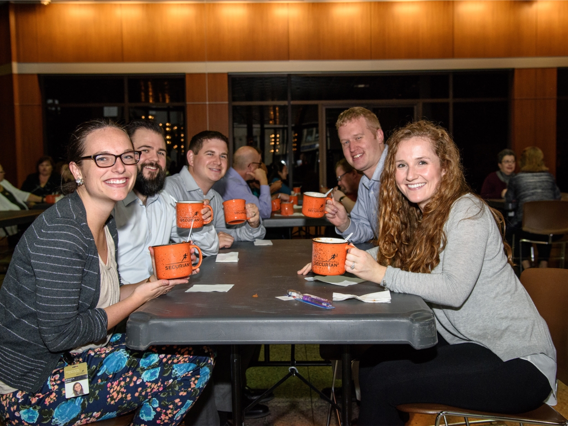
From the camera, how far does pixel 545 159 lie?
852 cm

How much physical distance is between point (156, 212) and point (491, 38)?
8.00 metres

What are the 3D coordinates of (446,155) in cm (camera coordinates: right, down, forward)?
(57, -20, 168)

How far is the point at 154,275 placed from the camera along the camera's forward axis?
5.24 ft

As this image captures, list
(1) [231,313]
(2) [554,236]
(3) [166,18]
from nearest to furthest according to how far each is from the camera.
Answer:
(1) [231,313] < (2) [554,236] < (3) [166,18]

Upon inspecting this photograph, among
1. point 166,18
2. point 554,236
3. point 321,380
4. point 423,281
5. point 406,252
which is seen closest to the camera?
point 423,281

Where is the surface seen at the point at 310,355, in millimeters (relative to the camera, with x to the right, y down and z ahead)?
(182, 988, 3305)

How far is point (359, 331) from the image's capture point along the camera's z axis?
1177mm

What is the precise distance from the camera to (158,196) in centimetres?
234

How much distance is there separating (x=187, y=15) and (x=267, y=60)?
1.60 metres

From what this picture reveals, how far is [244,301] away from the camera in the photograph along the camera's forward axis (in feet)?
4.36

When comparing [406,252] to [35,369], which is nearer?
[35,369]

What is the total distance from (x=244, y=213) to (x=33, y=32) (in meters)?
7.96

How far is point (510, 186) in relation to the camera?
17.4ft

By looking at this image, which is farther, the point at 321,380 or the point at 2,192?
the point at 2,192

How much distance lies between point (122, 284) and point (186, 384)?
715 mm

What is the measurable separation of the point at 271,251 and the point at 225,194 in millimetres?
1927

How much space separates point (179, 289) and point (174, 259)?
0.44ft

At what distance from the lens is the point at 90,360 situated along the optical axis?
149 centimetres

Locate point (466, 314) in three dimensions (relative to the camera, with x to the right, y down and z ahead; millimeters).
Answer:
(603, 335, 1590)

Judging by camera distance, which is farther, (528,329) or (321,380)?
(321,380)

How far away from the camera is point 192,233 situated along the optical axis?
7.33ft

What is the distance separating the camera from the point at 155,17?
8.35m
